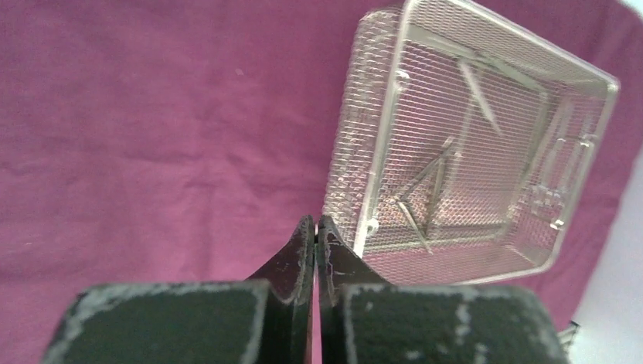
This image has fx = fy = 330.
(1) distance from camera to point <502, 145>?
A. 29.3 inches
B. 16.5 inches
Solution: B
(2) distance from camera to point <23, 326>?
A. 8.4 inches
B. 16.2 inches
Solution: A
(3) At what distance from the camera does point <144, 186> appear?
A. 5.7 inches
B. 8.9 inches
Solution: B
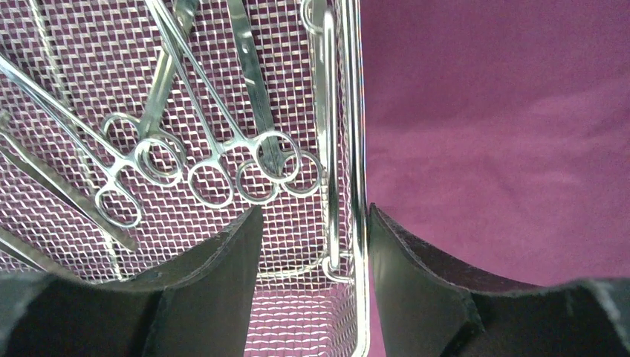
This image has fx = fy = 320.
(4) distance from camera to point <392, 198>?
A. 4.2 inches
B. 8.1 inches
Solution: B
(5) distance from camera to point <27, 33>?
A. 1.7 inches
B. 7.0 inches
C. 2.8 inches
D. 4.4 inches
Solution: B
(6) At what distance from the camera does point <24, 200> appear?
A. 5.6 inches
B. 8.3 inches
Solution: B
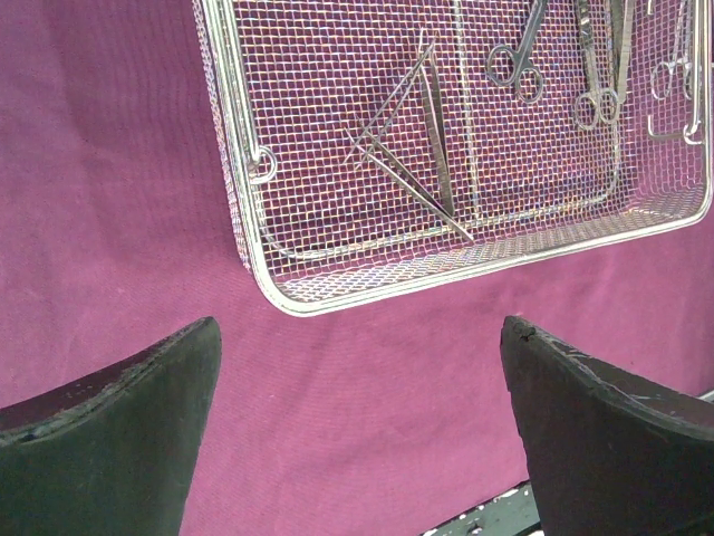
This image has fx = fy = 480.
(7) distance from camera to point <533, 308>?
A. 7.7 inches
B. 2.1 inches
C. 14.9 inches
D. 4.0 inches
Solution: C
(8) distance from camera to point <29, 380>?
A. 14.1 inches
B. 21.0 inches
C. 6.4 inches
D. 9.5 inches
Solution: D
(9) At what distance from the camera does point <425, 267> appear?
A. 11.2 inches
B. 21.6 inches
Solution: A
